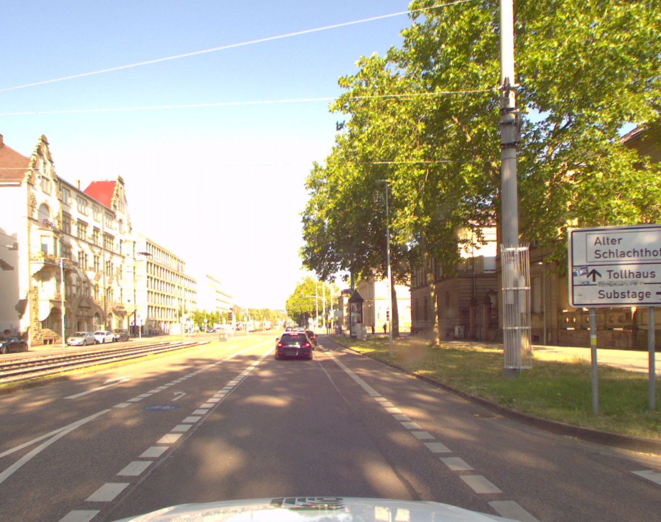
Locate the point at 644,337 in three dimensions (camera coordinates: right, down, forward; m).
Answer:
(12.67, 3.17, 18.80)

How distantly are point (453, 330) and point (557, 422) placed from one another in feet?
111

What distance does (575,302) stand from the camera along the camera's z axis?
718 cm

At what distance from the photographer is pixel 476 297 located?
35.9 meters

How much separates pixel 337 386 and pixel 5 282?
4376 cm

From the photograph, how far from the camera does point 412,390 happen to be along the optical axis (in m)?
11.0

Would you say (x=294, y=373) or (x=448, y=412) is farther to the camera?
(x=294, y=373)

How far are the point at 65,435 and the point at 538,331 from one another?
25563 millimetres

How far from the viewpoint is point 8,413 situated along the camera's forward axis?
756 cm

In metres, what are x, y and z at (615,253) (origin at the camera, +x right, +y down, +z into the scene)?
(4.30, -0.07, 7.21)

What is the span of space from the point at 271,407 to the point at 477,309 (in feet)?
97.2

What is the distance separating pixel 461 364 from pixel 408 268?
28357 millimetres

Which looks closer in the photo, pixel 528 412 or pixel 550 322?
pixel 528 412

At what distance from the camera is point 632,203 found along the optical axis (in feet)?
49.7

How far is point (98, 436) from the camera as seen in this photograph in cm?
602

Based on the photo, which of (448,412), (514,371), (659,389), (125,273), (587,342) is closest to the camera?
(448,412)

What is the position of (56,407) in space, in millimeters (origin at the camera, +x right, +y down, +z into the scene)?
(-5534, 2870, 8309)

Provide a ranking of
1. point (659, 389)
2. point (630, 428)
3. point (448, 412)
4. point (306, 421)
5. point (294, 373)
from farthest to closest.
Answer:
point (294, 373)
point (659, 389)
point (448, 412)
point (306, 421)
point (630, 428)

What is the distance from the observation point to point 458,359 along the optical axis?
678 inches

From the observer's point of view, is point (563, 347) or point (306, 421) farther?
point (563, 347)

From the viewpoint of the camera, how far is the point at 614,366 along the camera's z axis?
13.3 metres

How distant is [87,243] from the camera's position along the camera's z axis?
5599cm

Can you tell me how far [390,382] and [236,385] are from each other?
442cm
